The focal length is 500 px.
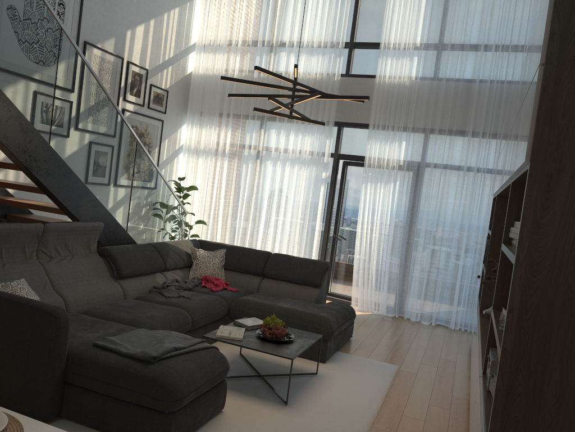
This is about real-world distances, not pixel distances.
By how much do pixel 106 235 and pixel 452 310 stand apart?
4172mm

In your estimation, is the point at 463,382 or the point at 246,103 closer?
the point at 463,382

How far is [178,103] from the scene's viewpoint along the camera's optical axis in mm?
7409

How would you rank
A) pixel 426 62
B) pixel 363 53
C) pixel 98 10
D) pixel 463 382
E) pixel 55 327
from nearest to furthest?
pixel 55 327 < pixel 463 382 < pixel 98 10 < pixel 426 62 < pixel 363 53

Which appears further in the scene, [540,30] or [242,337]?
[242,337]

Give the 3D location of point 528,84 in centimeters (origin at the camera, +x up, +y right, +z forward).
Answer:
(65, 119, 246)

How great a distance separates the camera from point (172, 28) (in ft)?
23.0

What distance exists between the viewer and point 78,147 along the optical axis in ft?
13.7

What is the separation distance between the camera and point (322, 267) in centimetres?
517

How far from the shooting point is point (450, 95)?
20.3ft

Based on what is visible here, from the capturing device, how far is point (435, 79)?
6236 mm

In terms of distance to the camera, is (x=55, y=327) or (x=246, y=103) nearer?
(x=55, y=327)

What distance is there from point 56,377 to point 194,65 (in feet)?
18.6

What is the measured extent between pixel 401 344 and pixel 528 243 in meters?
3.54

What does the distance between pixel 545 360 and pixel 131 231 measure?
3.98m

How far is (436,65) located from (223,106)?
10.1 ft

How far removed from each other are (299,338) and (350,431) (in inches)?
33.8

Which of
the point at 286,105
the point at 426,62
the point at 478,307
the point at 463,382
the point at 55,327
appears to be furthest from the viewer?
the point at 426,62

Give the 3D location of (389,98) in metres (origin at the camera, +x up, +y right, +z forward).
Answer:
(1.53, 1.32, 6.46)

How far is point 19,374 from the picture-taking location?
109 inches

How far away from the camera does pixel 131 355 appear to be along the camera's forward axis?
9.12ft

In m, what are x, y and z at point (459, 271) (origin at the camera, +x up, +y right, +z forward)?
(-0.68, 2.12, 6.14)

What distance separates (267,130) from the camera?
7.14m
